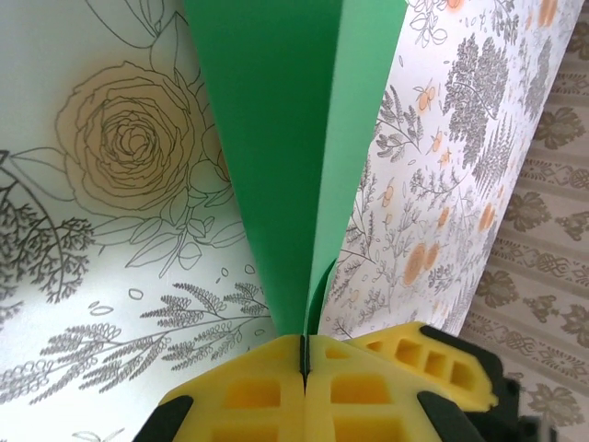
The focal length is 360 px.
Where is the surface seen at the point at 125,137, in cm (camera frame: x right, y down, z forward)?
(-4.5, -2.2, 9.4)

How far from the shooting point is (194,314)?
0.132 meters

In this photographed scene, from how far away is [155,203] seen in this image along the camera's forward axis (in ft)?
0.347

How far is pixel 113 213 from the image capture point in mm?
97

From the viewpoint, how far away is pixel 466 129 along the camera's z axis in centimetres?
29.6

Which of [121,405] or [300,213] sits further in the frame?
[121,405]

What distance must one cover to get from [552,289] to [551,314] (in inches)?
1.55

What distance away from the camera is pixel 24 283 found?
0.086 m

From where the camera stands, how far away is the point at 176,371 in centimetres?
13.4

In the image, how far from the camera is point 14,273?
0.084m

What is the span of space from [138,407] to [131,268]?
0.056 m

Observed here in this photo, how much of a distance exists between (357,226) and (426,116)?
8.9 cm

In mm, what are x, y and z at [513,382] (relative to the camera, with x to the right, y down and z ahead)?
(95, 71, 155)

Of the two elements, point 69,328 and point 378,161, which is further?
point 378,161

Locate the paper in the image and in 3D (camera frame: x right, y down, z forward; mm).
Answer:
(285, 138), at (-3, -20, 89)

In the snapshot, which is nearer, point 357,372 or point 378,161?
point 357,372

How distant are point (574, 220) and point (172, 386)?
2.081 ft

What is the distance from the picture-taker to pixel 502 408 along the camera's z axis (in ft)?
0.479
